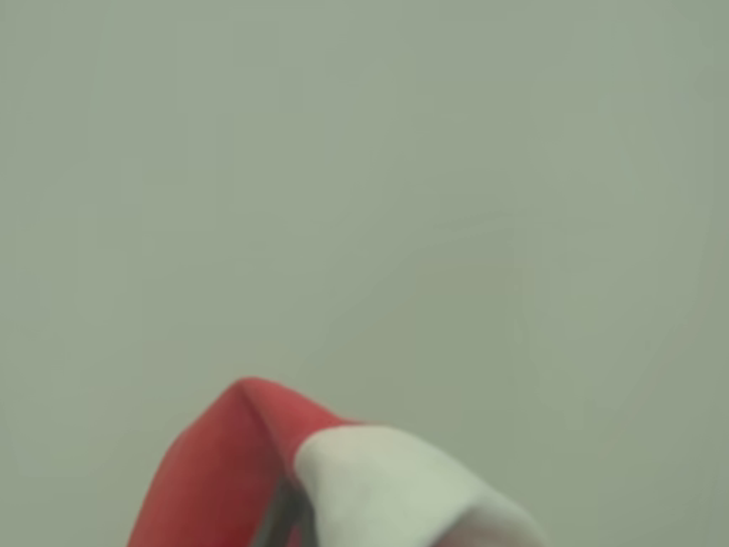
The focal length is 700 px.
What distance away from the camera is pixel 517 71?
0.705 metres

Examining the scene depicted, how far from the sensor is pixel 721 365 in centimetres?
84.1

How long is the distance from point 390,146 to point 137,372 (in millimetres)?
303

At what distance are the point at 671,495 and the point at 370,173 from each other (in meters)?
0.549

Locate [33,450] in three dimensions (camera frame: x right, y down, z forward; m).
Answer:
(-0.284, 0.148, 0.563)

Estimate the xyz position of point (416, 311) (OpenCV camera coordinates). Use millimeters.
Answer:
(47, 36, 669)

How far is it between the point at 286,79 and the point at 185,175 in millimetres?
120

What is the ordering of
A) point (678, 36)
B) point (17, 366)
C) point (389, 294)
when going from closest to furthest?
1. point (17, 366)
2. point (389, 294)
3. point (678, 36)

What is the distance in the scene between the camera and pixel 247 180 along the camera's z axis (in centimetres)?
62.3

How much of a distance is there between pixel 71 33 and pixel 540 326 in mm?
496

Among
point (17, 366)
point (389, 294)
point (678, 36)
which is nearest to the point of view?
point (17, 366)

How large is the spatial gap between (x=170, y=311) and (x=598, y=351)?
1.467 ft

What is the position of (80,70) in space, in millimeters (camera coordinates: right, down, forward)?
(-228, -160, 580)

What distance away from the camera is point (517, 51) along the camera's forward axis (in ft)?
2.303

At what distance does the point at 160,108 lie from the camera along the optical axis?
1.967 ft

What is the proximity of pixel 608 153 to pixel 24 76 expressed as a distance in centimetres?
53.8

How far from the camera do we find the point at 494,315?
2.293 ft

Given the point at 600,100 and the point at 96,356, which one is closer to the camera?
the point at 96,356

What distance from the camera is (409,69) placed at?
2.190 feet

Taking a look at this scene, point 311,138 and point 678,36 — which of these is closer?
point 311,138

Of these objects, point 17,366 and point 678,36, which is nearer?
point 17,366

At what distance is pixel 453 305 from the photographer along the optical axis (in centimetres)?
68.2

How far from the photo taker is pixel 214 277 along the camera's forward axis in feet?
2.012
